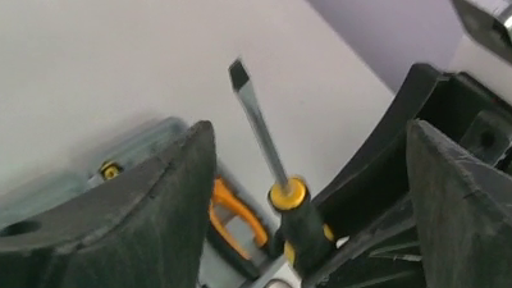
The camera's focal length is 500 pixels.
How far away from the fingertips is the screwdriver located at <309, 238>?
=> That's about 9.1 centimetres.
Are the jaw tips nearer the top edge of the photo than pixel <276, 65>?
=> No.
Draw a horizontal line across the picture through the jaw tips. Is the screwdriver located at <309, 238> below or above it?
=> The screwdriver located at <309, 238> appears below the jaw tips in the picture.
